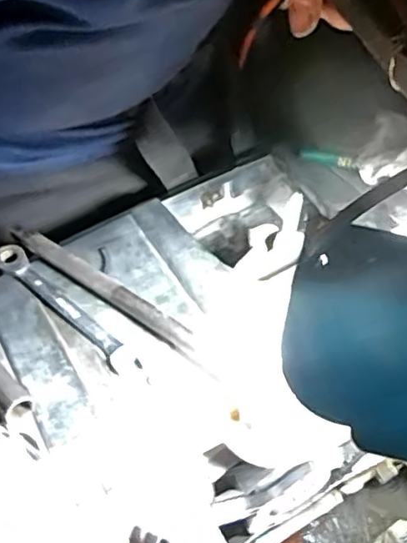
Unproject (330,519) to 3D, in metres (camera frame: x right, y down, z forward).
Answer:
(0.249, 0.483, 1.113)

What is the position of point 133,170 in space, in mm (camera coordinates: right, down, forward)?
(-66, -94, 580)

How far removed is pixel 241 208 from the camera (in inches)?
23.72

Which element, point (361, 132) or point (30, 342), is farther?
point (361, 132)

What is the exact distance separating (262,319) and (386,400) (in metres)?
0.254

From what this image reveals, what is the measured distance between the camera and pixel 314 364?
221 mm

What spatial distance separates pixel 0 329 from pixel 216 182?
0.239 m

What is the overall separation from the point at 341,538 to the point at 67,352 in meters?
0.877

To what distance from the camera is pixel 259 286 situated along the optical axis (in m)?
0.476

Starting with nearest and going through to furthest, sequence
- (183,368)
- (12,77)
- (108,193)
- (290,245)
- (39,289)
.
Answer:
(12,77) → (183,368) → (39,289) → (290,245) → (108,193)

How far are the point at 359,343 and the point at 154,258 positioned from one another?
11.53 inches

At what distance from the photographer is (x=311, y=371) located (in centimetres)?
22.0

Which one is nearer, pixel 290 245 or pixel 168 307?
pixel 168 307

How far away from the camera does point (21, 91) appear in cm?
39.8

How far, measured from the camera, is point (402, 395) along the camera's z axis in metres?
0.213

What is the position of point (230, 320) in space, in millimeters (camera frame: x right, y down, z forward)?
(21, 39, 462)

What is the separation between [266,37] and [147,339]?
37.0cm

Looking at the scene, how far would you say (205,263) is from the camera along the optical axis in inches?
19.02

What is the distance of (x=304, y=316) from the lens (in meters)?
0.226

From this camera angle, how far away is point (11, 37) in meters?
0.341

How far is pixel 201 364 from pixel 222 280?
74mm

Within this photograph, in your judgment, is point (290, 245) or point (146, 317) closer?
point (146, 317)

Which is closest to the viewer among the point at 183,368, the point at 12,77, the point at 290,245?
the point at 12,77
